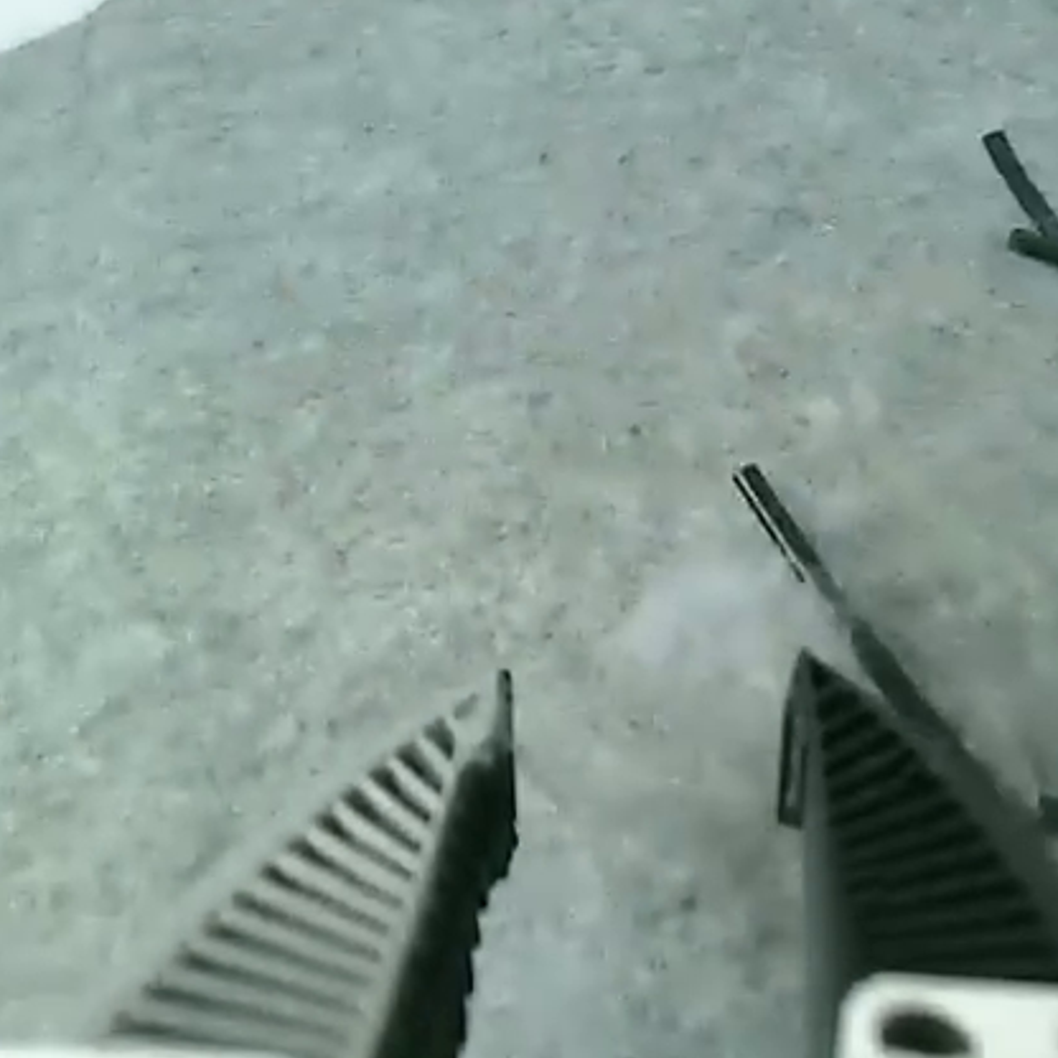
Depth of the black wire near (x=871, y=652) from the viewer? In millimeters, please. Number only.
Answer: 206
